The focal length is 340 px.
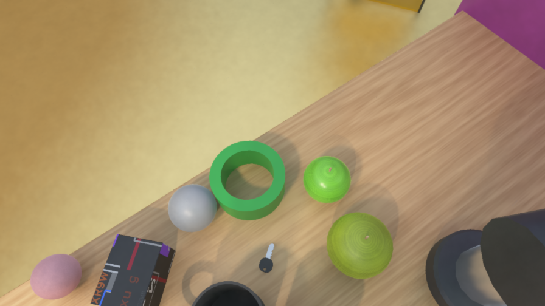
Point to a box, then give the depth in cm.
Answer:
(134, 273), 41.1 cm

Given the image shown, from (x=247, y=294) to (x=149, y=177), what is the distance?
1157 mm

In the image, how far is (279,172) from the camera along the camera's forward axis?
478mm

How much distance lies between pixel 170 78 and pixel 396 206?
4.885 ft

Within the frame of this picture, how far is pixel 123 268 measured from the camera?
1.357ft

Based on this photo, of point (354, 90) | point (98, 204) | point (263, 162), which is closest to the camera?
point (263, 162)

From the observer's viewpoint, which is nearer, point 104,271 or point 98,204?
point 104,271

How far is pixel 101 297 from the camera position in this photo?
0.400 m

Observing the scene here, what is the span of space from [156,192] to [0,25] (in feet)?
4.810

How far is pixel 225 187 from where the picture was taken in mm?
517

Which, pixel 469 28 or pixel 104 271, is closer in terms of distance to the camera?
pixel 104 271

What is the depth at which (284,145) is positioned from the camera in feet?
1.806

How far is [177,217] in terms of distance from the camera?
44.3cm

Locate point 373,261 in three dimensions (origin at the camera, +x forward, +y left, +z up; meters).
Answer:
(0.400, -0.121, -0.130)

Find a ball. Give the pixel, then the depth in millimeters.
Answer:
(56,276), 418 millimeters

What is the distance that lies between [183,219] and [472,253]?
0.360m

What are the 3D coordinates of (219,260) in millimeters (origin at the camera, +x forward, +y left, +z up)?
(473, 74, -151)

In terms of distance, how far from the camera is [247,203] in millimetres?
458

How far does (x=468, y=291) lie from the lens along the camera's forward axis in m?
0.406
